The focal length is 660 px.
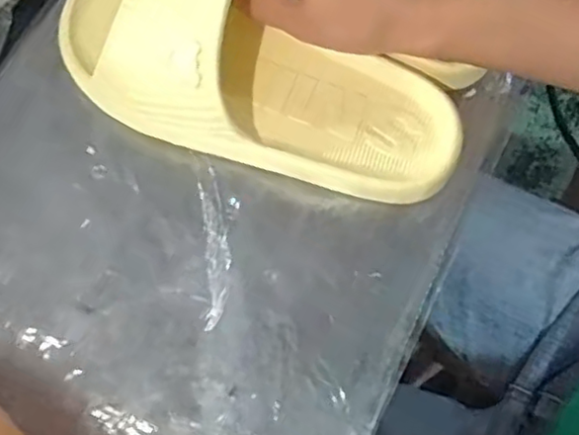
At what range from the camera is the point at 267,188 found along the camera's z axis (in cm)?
39.7

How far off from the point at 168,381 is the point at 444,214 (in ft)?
0.62

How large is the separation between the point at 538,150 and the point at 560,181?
0.177ft

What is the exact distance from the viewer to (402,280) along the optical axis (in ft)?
1.27

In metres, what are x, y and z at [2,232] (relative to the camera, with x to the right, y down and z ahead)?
(-0.161, 0.008, 0.385)

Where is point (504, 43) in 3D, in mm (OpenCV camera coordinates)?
(120, -97, 357)

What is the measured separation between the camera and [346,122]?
38.7cm

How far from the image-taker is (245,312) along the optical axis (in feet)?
1.24

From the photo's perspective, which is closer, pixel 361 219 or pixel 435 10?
pixel 435 10

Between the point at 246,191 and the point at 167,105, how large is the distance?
0.07m

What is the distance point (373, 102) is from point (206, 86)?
3.94 inches

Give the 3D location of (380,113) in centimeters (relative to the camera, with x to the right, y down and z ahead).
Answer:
(5.5, -6.3, 38.9)

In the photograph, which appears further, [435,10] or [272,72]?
[272,72]

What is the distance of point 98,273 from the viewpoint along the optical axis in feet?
1.25

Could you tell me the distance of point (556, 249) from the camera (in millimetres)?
565

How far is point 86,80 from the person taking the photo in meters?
0.40

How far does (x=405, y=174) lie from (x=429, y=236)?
1.71 inches

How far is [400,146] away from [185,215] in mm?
133

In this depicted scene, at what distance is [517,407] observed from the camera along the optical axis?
51.0 cm

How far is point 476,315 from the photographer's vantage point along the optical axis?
58.4 cm
